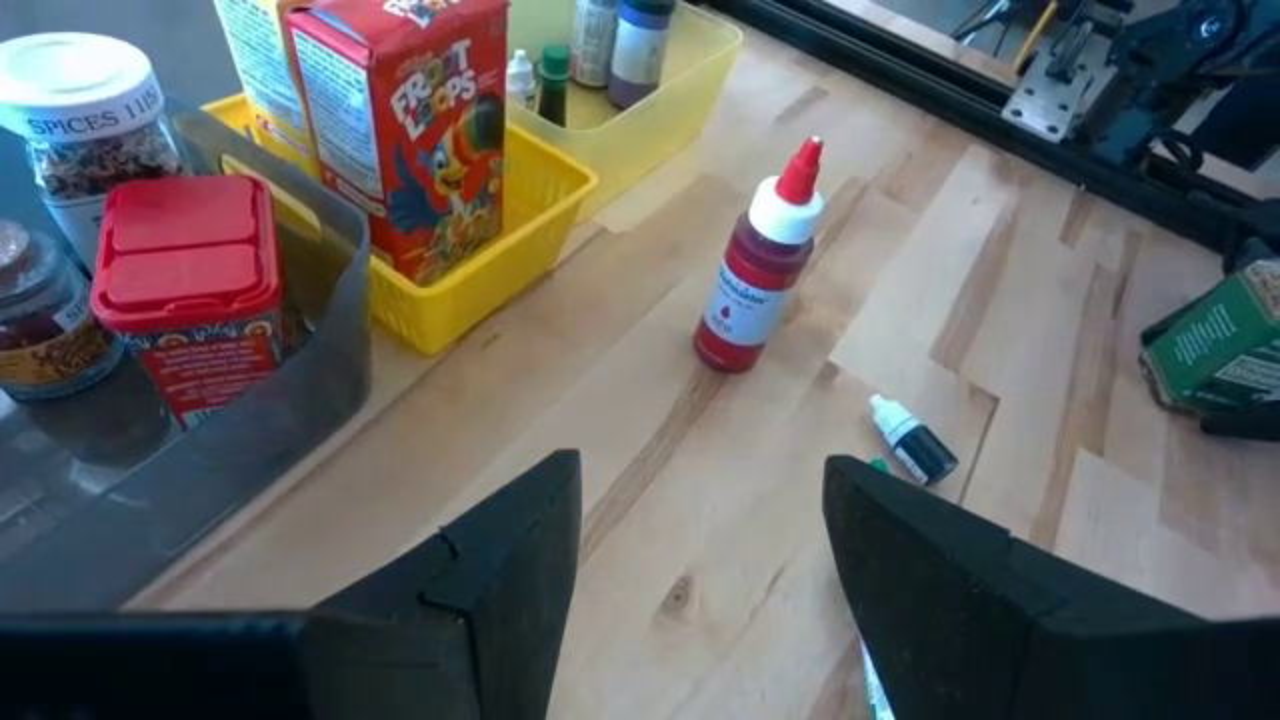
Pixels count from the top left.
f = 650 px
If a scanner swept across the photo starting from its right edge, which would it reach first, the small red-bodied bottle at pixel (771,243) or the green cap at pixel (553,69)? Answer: The small red-bodied bottle.
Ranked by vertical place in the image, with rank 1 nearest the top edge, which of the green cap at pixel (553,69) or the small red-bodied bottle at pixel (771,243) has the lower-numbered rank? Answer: The green cap.
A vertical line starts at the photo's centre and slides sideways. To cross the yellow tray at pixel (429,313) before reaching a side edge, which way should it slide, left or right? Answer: Left.
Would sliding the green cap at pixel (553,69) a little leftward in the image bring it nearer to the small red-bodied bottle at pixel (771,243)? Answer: No.
